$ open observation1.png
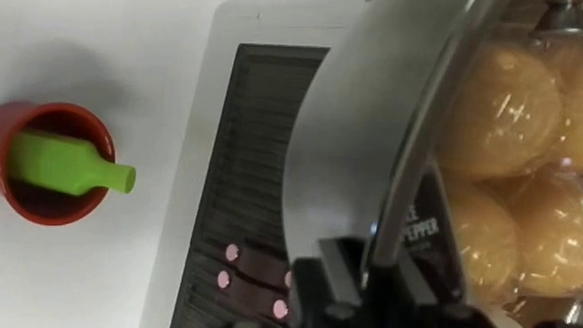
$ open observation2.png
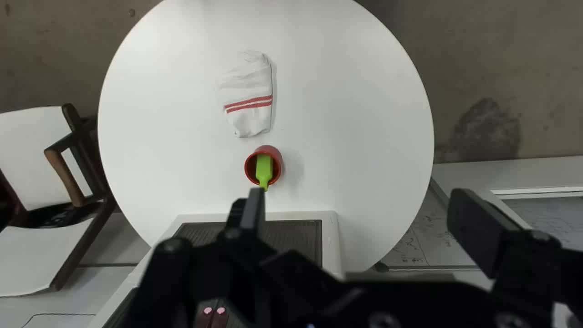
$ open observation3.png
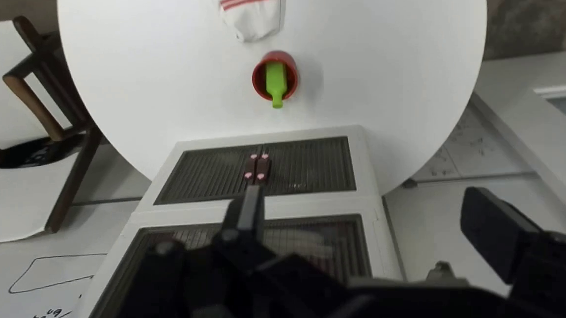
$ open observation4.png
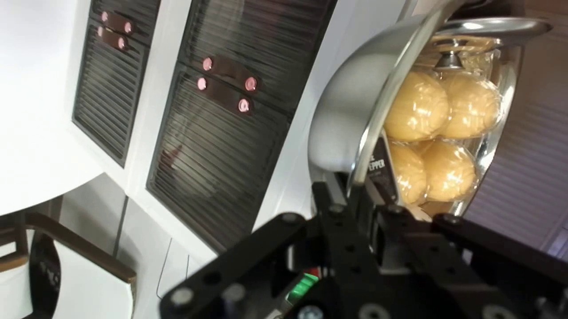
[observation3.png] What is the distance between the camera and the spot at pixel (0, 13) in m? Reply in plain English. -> The spot at pixel (0, 13) sits 1.582 m from the camera.
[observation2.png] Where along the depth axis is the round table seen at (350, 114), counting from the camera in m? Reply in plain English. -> The distance from the camera to the round table seen at (350, 114) comes out to 0.828 m.
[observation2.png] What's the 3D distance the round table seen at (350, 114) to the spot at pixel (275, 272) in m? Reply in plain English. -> A straight line from the round table seen at (350, 114) to the spot at pixel (275, 272) would be 0.769 m long.
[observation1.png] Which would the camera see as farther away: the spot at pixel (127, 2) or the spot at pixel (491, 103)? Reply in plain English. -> Given the spot at pixel (127, 2) and the spot at pixel (491, 103), the farther one from the lens is the spot at pixel (127, 2).
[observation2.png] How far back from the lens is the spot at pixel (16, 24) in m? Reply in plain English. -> By my estimate, the spot at pixel (16, 24) is 1.629 m from the camera.
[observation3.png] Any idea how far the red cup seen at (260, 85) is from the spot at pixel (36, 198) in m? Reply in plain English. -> The spot at pixel (36, 198) lies at a distance from the red cup seen at (260, 85) of about 1.055 m.
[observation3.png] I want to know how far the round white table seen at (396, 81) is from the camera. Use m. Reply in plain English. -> Measured from the camera, the round white table seen at (396, 81) is 0.774 m away.
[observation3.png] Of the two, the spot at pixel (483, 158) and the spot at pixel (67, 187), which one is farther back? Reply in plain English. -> Comparing how far the spot at pixel (483, 158) and the spot at pixel (67, 187) are from the camera, the farther is the spot at pixel (67, 187).
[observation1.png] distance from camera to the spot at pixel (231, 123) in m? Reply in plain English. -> Measured from the camera, the spot at pixel (231, 123) is 0.591 m away.
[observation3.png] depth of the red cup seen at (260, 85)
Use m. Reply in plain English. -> The red cup seen at (260, 85) has a depth from the camera of 0.759 m.
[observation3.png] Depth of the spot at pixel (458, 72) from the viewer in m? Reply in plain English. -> Relative to the camera, the spot at pixel (458, 72) sits at a depth of 0.750 m.
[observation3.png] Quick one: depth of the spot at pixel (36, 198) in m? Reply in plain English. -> The camera is separated from the spot at pixel (36, 198) by 1.325 m.
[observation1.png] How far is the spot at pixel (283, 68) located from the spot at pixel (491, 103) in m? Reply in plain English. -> From the spot at pixel (283, 68) to the spot at pixel (491, 103) it is 0.372 m.
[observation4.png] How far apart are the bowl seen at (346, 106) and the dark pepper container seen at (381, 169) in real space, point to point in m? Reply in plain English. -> Measured in 3D, the distance from the bowl seen at (346, 106) to the dark pepper container seen at (381, 169) is 0.042 m.
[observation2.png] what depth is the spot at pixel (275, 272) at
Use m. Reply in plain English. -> The distance between the lens and the spot at pixel (275, 272) is 0.090 m.
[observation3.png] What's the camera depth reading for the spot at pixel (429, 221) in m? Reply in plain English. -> The depth at the spot at pixel (429, 221) is 0.909 m.
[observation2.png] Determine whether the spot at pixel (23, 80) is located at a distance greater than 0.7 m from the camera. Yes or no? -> Yes.
